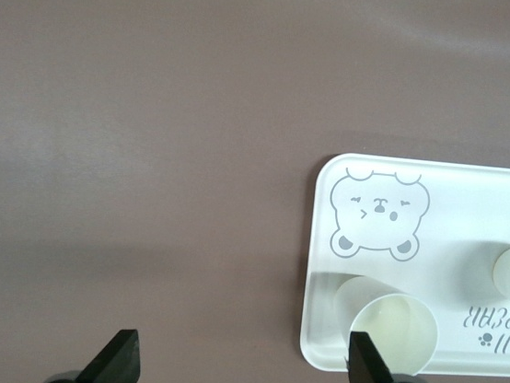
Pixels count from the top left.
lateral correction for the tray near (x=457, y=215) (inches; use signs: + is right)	8
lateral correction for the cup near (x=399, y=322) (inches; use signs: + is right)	6
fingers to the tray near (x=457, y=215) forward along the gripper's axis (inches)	8
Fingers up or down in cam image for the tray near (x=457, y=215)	up
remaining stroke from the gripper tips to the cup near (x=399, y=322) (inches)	7
